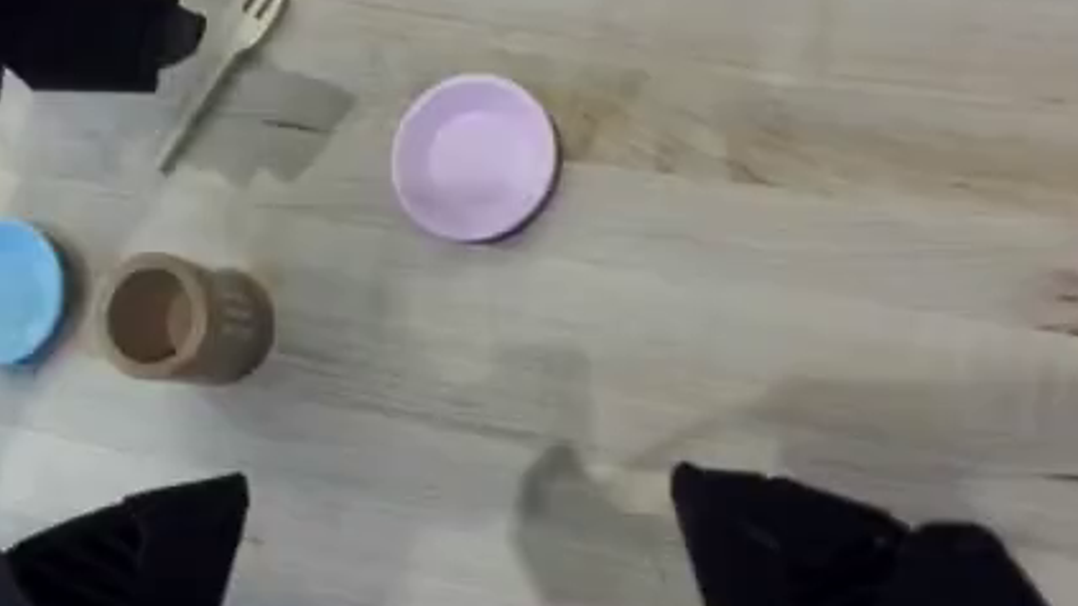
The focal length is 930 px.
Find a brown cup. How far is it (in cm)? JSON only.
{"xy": [166, 319], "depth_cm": 46.2}
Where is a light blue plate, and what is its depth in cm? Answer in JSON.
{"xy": [1, 296], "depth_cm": 50.3}
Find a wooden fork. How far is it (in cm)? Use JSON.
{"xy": [263, 16], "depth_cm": 47.4}
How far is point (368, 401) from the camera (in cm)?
45.8
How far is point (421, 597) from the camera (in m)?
0.449
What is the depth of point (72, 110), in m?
0.500
